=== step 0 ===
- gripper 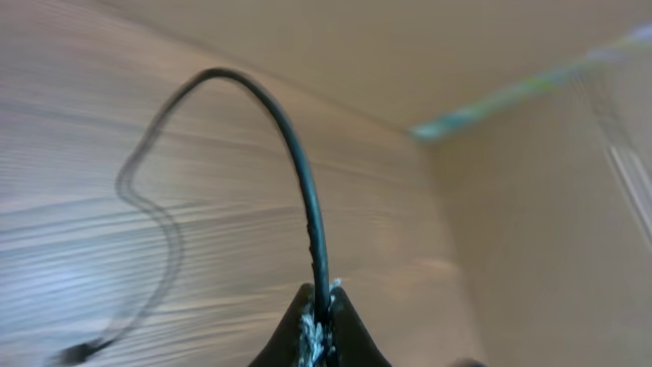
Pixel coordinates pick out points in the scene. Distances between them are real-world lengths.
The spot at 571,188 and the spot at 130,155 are 92 centimetres apart.
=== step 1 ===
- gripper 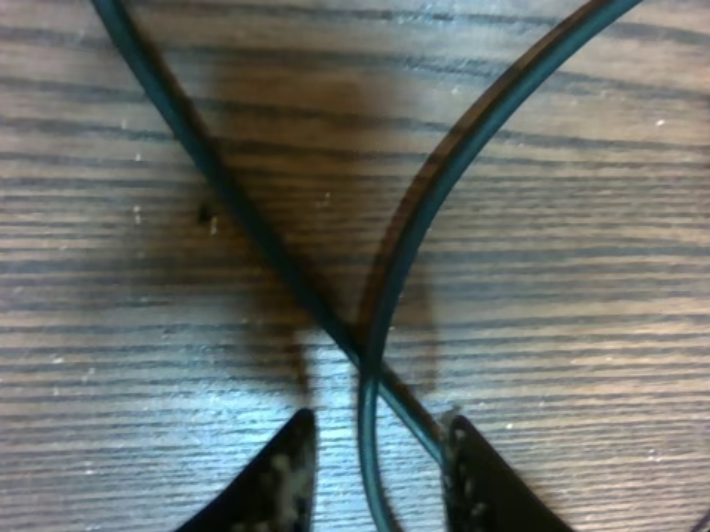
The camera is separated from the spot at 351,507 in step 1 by 12 centimetres.
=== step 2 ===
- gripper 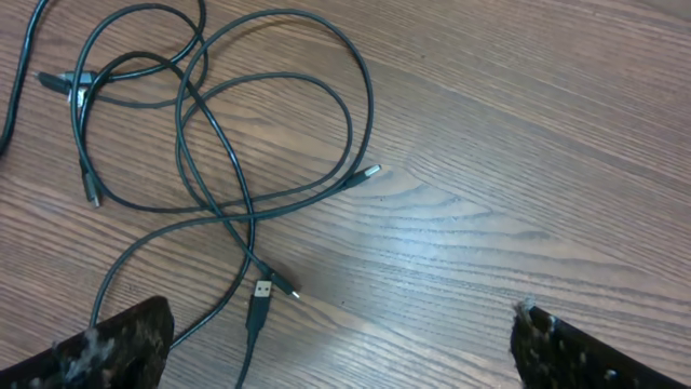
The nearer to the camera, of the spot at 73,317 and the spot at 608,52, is the spot at 73,317.
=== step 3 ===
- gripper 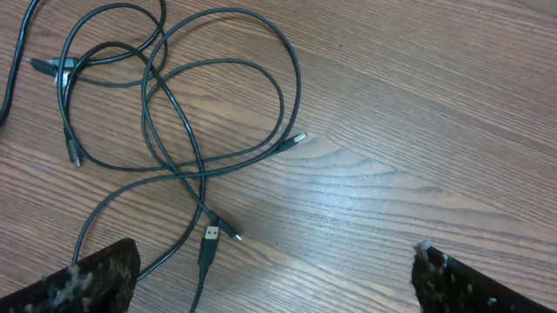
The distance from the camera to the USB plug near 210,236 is 27 centimetres.
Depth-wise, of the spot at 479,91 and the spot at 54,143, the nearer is the spot at 54,143.
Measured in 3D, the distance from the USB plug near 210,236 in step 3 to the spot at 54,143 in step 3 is 18 centimetres.
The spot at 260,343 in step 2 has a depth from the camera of 27 centimetres.
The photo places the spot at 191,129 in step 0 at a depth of 45 centimetres.
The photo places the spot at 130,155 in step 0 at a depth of 38 centimetres.
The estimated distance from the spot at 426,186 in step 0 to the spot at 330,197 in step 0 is 46 centimetres.
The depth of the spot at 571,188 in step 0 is 80 centimetres.
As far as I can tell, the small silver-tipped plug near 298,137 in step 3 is 30 centimetres from the camera.
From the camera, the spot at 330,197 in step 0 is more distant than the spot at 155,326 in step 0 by 29 centimetres.
